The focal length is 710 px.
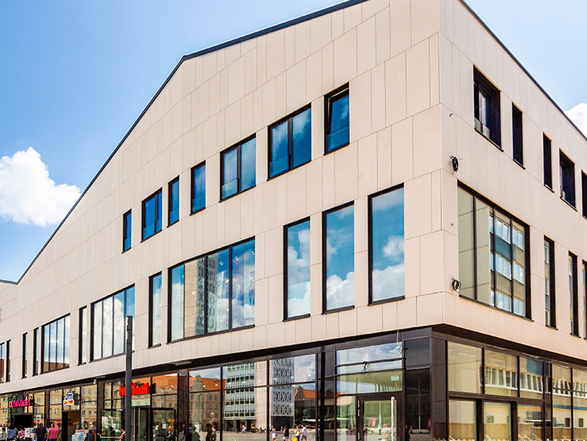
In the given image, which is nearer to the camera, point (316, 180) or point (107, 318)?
point (316, 180)

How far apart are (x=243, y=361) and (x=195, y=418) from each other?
400cm

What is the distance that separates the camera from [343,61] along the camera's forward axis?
22766mm

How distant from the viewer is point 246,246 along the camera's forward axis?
85.3 feet

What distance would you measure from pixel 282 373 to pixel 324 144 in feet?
25.2

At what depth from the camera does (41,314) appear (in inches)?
1892

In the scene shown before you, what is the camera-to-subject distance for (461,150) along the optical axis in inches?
805

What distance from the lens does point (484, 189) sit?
2178cm

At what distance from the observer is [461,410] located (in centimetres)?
1980

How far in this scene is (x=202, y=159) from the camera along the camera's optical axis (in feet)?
95.8

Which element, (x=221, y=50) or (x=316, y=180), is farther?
(x=221, y=50)

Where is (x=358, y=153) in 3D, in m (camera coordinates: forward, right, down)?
(21.64, 1.94, -2.03)

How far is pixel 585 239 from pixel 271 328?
50.3ft

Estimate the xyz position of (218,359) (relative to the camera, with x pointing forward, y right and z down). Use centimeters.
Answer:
(2669, -288, 530)

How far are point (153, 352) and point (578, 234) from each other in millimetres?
19066

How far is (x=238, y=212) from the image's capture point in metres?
26.4

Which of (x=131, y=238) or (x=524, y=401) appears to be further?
(x=131, y=238)

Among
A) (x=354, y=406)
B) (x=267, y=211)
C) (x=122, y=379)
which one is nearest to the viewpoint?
(x=354, y=406)

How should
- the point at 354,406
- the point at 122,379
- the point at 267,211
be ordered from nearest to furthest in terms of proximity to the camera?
the point at 354,406 < the point at 267,211 < the point at 122,379

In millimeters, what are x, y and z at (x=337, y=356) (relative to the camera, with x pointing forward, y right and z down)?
(21441, 1316, 4125)

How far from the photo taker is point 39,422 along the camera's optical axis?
46.5m

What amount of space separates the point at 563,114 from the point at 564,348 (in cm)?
952

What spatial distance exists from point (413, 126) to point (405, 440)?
8563mm
